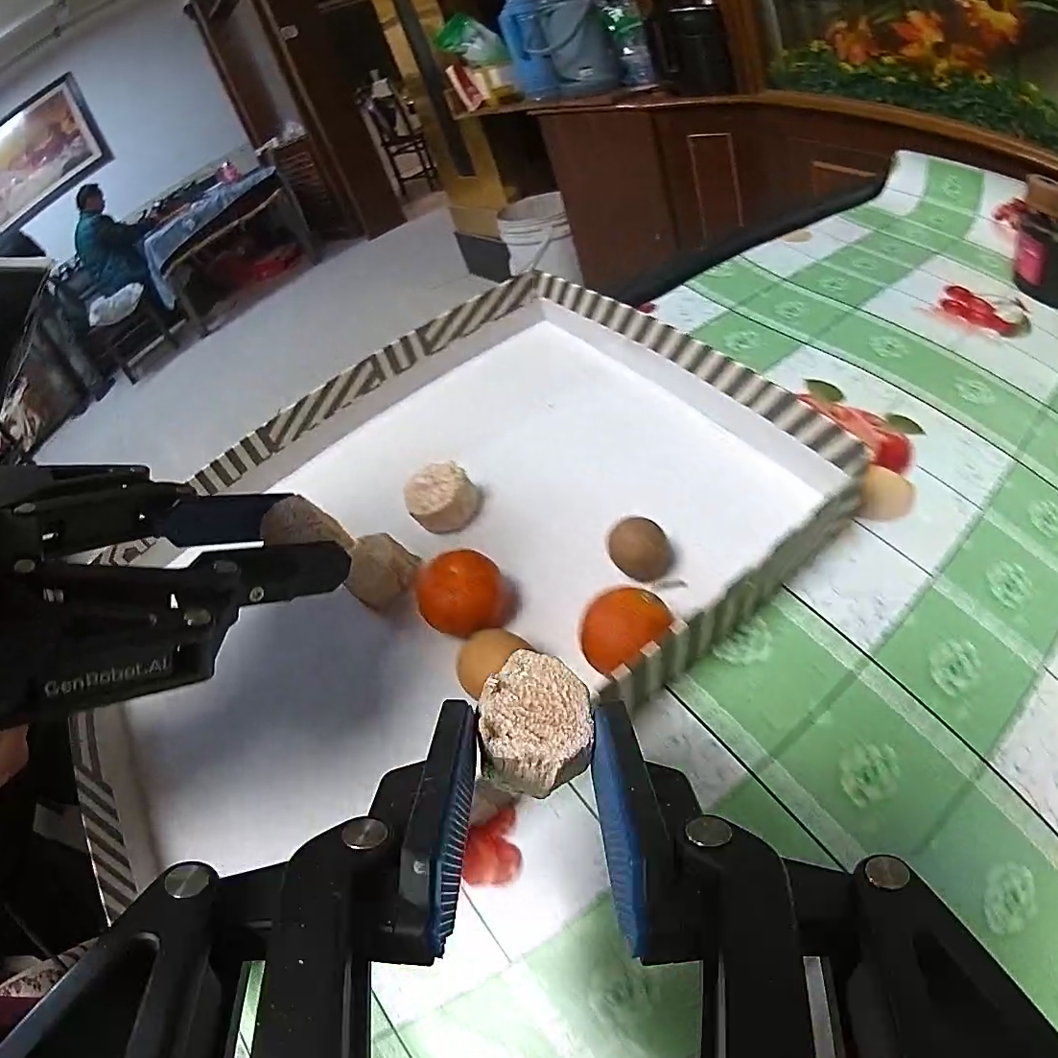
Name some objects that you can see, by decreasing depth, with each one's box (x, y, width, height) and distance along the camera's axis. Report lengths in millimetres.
- white bucket: [497, 192, 85, 91]; 1642 mm
- brown round fruit: [607, 517, 65, 65]; 209 mm
- brown round fruit: [415, 549, 93, 89]; 209 mm
- brown round fruit: [457, 628, 75, 72]; 195 mm
- brown round fruit: [579, 587, 93, 87]; 183 mm

